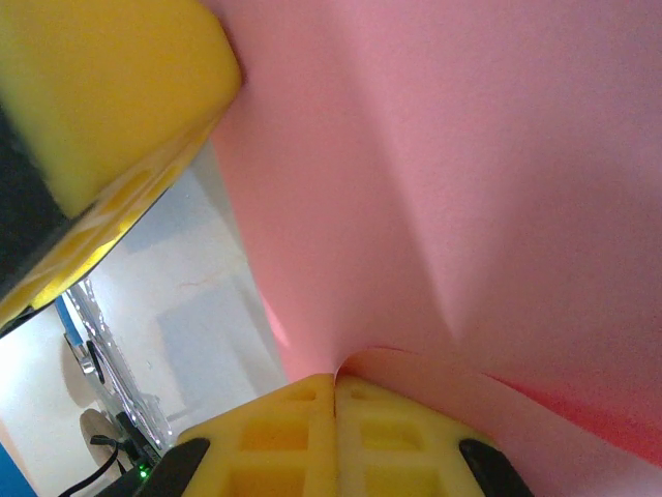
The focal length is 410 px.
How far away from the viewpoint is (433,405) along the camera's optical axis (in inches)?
2.90

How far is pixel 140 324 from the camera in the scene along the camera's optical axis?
0.721 ft

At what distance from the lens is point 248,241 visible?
0.320 ft

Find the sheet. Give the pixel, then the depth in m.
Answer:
(434, 186), 0.055 m

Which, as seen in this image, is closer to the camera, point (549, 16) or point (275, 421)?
point (549, 16)

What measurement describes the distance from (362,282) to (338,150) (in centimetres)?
2.4

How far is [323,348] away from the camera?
0.306ft

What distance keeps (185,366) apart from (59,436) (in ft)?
2.009

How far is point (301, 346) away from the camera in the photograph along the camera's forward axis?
0.100 metres

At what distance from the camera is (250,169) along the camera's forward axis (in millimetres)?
85

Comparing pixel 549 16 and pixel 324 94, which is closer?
pixel 549 16

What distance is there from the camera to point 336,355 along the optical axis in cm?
9.0

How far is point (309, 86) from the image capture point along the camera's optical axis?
0.064 m

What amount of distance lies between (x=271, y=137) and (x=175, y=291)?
9.7cm

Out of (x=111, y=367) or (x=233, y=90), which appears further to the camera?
(x=111, y=367)

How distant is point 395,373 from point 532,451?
0.026m

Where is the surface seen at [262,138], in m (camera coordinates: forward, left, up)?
(0.078, 0.013, 0.021)

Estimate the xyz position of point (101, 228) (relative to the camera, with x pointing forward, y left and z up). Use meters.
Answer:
(0.073, 0.041, 0.004)
